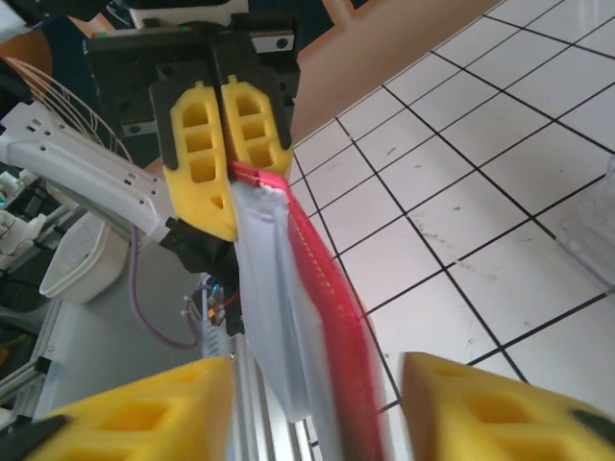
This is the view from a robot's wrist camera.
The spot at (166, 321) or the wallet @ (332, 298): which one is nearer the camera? The closer one is the wallet @ (332, 298).
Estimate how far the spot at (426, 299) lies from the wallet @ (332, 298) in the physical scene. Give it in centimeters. Around 34.0 centimeters, point to point.
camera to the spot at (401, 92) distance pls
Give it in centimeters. Looks like 63.7 centimeters.
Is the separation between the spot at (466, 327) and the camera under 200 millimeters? no
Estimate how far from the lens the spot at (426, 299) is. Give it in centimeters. Roughly 39.0 centimeters.
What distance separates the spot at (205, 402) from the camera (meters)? Depth: 0.073 meters.
